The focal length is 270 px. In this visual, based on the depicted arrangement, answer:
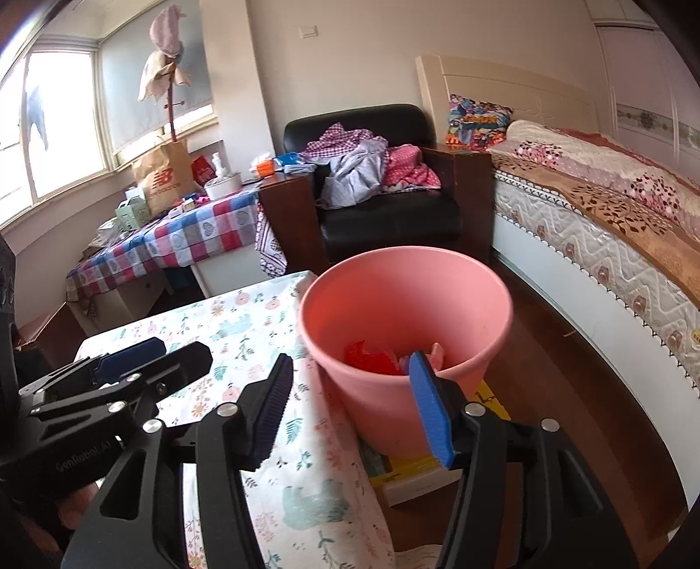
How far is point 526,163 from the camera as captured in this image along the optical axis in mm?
873

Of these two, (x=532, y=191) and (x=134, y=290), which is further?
(x=134, y=290)

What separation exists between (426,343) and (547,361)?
61.4 centimetres

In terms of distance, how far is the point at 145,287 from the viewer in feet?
4.054

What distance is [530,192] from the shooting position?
29.97 inches

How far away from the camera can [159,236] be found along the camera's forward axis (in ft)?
2.929

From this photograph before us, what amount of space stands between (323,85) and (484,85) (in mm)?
997

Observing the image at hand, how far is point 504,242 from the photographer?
3.347 feet

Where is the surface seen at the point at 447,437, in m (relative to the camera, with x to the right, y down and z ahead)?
(0.029, 0.045, 0.069)

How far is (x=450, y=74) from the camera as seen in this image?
1141mm

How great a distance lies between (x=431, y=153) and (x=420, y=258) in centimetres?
93.4

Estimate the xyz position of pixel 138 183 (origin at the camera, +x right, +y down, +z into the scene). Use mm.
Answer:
(-1196, -590, 1069)

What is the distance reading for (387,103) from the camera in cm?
133.2

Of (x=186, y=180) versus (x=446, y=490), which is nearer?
(x=446, y=490)

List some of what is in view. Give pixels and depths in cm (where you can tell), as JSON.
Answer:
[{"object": "bed", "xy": [613, 228]}, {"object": "red scrap", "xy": [372, 361], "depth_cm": 35.0}, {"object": "pink bin", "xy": [407, 315], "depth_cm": 39.0}, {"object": "cluttered checked table", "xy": [184, 237], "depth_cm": 92.0}, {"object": "floral animal-print cloth", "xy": [245, 333], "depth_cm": 32.8}, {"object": "black armchair", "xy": [393, 216], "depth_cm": 98.4}]

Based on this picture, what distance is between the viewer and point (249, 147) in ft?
4.239

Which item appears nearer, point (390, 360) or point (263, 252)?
point (390, 360)

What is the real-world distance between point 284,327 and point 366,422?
149 mm
